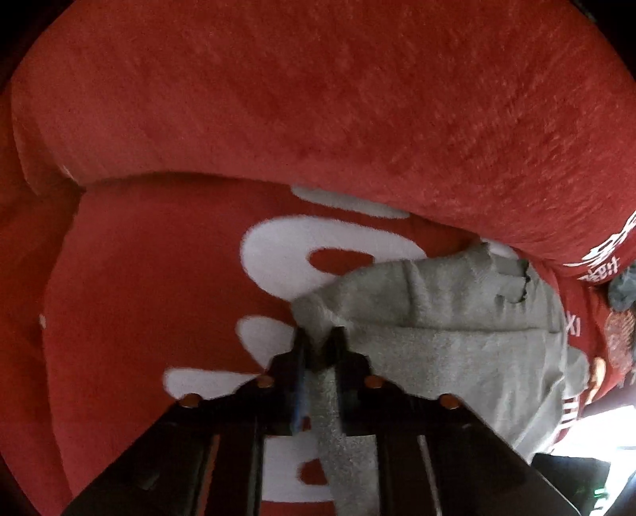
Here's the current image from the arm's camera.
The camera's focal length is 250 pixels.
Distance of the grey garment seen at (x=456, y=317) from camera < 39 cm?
yes
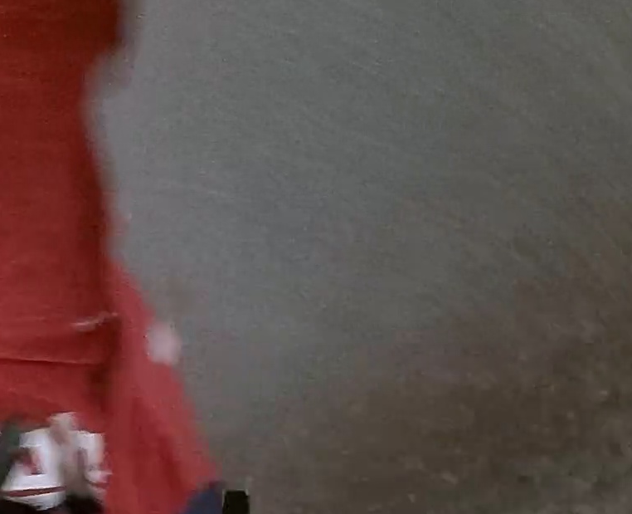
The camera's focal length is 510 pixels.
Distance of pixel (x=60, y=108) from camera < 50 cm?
yes
